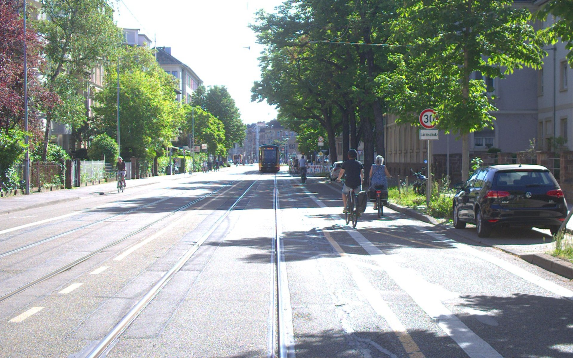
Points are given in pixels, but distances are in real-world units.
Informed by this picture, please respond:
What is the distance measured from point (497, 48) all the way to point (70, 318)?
61.1ft

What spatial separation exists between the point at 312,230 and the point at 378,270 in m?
7.41

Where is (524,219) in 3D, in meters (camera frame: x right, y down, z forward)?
(4.70, 0.86, 19.98)

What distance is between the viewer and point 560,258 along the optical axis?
14540 mm

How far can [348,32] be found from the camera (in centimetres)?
5161

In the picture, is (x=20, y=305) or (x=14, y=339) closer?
(x=14, y=339)

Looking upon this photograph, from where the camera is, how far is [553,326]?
9.19m

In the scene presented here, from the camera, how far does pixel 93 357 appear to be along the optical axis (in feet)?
25.2

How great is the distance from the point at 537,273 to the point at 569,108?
138 ft

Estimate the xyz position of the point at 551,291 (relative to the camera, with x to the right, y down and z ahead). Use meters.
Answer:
(3.10, 1.34, 11.87)

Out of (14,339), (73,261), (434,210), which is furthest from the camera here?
(434,210)

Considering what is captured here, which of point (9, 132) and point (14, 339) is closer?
point (14, 339)

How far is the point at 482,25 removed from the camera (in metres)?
27.9

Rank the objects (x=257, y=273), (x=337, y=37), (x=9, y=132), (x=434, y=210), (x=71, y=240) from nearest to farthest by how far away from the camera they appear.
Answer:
1. (x=257, y=273)
2. (x=71, y=240)
3. (x=434, y=210)
4. (x=9, y=132)
5. (x=337, y=37)

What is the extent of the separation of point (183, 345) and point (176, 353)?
380 millimetres

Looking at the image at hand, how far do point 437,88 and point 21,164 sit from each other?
18357mm

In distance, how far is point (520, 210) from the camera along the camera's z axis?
19918mm

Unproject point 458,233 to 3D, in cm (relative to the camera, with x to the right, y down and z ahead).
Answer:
(367, 121, 2159)

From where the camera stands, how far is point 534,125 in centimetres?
5828

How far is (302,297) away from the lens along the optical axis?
11.1m

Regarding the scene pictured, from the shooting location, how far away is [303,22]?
5038 cm

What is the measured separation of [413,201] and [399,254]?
662 inches

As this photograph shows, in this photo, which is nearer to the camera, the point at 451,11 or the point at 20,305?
the point at 20,305
